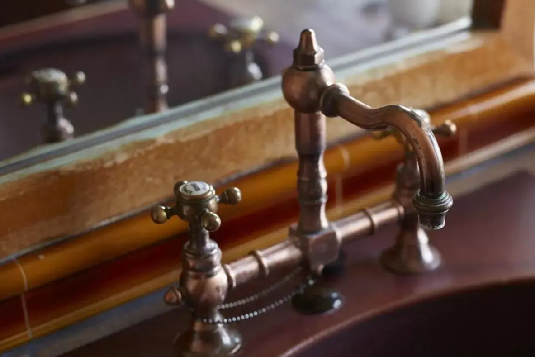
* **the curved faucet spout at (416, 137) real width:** 1.9 cm
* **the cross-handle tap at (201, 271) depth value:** 87.7 cm
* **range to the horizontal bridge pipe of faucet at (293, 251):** 93.1 cm
